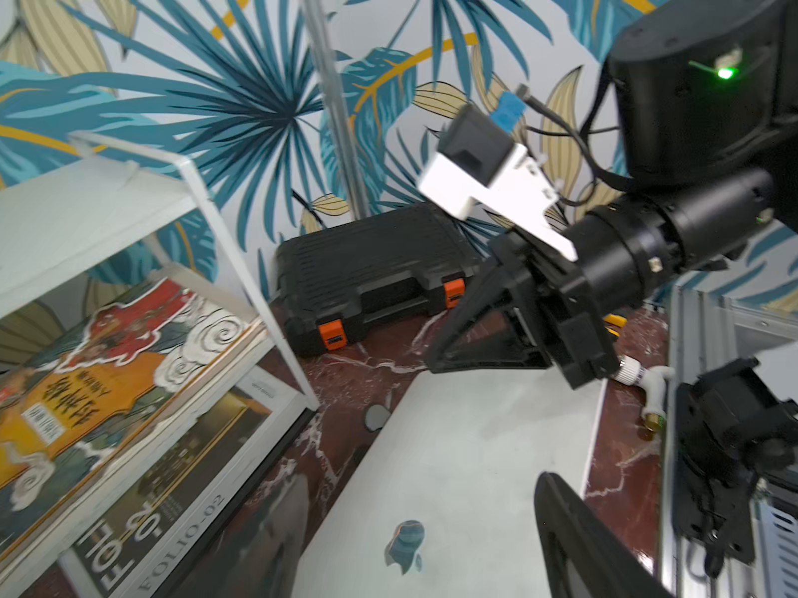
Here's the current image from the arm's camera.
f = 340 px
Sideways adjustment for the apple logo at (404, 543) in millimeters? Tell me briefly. My estimate is 10 millimetres left.
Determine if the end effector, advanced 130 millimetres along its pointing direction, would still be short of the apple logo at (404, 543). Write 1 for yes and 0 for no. 0
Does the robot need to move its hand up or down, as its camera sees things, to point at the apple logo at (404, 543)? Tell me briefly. Down from the camera's view.
